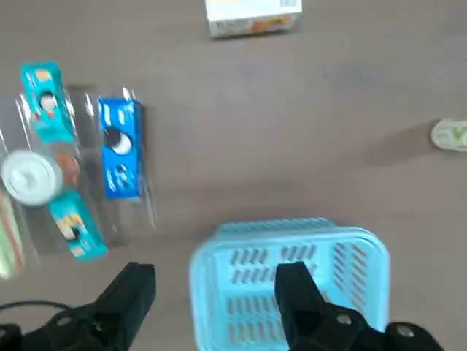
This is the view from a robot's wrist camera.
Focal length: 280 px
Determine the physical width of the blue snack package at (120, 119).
68 mm
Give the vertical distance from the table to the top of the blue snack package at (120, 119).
84 mm
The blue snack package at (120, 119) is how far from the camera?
491 mm
